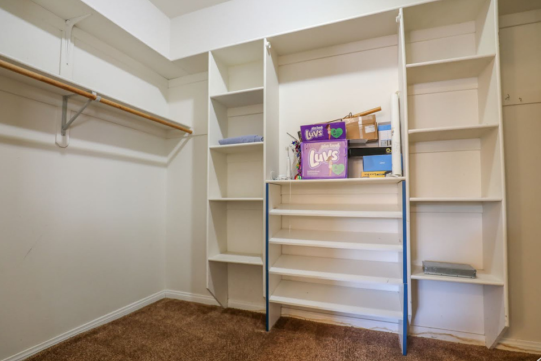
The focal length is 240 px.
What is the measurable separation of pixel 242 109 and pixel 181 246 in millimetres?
1444

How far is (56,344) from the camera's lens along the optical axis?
1586 mm

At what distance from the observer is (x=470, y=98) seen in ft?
5.44

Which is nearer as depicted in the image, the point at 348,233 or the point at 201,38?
the point at 348,233

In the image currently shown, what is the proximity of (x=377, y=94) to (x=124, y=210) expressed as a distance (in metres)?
2.25

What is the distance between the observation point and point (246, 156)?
7.27 ft

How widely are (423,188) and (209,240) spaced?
1653 millimetres

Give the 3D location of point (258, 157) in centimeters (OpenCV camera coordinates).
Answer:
(-10, -21, 217)

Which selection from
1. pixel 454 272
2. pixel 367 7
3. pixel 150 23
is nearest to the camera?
pixel 454 272

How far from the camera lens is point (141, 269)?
221 centimetres

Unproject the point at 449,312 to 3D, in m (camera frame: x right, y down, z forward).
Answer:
(1.22, 0.90, 1.63)

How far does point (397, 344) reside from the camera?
1.57 m

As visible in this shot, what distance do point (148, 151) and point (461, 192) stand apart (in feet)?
8.41

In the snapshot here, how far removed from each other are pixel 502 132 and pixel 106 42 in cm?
287

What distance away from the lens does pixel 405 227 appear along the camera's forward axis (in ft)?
4.74

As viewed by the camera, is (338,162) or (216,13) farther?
(216,13)

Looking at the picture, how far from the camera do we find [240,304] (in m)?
2.16

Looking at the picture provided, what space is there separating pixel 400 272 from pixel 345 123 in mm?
1060

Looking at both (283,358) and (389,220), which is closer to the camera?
(283,358)

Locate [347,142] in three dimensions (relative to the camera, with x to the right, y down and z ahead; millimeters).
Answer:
(527, -260, 1675)

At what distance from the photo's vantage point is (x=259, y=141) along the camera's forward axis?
186 cm

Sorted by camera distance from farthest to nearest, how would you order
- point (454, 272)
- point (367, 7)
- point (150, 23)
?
point (150, 23)
point (367, 7)
point (454, 272)

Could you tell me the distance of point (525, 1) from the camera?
152 centimetres
